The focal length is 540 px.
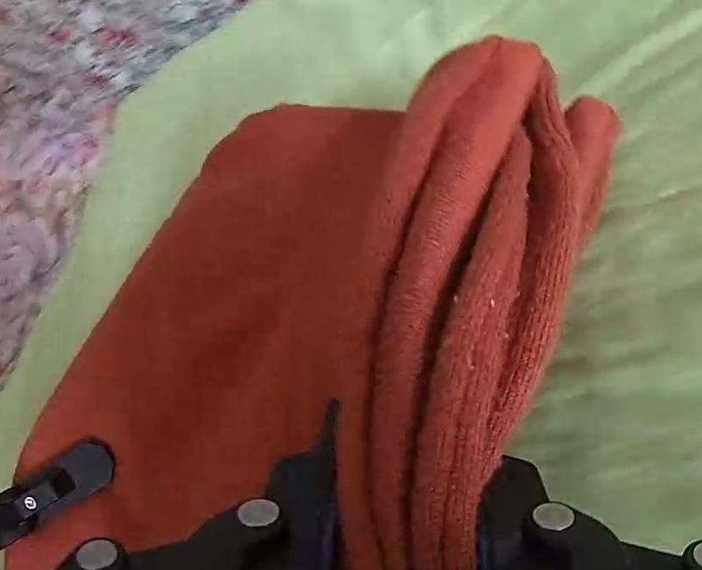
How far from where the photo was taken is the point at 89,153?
2.135 ft

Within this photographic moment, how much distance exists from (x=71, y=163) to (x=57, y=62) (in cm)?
14.4

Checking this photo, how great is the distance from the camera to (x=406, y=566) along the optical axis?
0.260 ft

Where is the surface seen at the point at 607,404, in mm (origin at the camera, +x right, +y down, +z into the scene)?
(66, 32, 125)

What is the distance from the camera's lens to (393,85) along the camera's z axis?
0.281 m

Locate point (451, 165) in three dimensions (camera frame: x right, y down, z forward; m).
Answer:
(0.019, -0.023, 0.100)

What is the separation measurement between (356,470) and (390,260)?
0.038m

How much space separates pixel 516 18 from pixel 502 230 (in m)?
0.185

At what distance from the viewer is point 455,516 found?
0.263 feet

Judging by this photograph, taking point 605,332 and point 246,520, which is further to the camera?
point 605,332

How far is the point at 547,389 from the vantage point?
14.3 cm

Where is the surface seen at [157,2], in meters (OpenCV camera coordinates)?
(-0.206, -0.289, 0.471)

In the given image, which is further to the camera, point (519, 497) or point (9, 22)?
point (9, 22)

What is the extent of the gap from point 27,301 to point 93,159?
0.214 metres

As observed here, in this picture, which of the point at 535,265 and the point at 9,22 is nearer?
the point at 535,265

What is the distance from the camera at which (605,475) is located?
0.380ft

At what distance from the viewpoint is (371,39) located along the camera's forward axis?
0.304 metres

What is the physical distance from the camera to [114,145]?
0.612 metres

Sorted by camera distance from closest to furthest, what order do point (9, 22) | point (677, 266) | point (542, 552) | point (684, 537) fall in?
point (542, 552) → point (684, 537) → point (677, 266) → point (9, 22)

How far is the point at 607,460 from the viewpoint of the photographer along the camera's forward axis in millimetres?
117

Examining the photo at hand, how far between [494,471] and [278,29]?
0.387 m

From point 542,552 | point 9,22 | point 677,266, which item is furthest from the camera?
point 9,22
